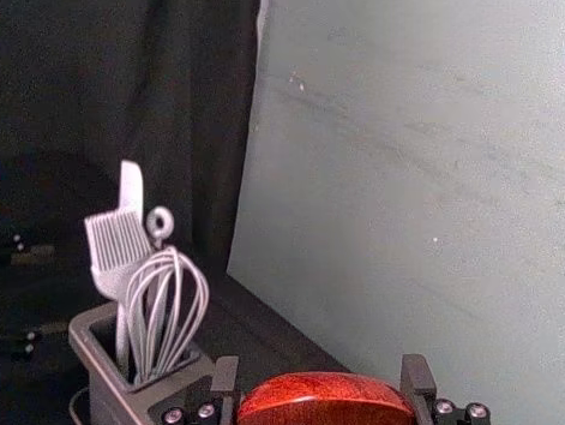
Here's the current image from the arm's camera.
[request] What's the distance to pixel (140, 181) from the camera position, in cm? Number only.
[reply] 29.8
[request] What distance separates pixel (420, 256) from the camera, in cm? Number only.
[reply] 77.6
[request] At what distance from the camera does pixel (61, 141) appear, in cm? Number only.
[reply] 80.9
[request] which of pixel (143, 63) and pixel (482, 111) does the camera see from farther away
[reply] pixel (143, 63)
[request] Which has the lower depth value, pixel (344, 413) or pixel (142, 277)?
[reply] pixel (344, 413)
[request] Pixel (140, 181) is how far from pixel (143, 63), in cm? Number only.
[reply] 58.6
